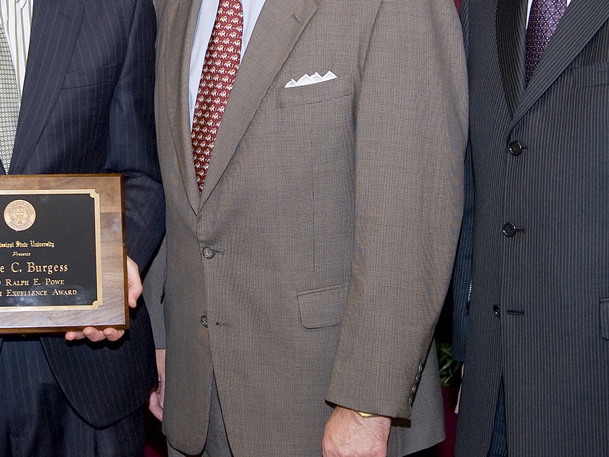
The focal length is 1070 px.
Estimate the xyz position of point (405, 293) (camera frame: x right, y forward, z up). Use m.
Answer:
(0.19, 2.08, -0.12)

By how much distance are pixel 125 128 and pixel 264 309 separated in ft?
1.72

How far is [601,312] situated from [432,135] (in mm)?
455

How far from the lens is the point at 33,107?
215 cm

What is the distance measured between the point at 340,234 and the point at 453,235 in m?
0.22

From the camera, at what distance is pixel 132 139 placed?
2.36 meters

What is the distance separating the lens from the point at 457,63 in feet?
7.10

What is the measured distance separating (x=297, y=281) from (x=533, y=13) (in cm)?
73

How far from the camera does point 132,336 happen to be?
235cm

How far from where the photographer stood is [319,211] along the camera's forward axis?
215 cm

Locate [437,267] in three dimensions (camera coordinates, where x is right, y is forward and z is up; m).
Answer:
(0.25, 2.13, -0.07)

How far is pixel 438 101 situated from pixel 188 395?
823mm

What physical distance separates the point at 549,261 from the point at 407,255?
274 millimetres

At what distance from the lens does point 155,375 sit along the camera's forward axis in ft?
7.96

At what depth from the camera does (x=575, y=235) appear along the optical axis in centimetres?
209

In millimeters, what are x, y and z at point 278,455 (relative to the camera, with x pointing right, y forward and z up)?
(-55, 2206, -459)

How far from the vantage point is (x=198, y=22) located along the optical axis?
2.34 metres

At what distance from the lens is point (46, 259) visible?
205cm
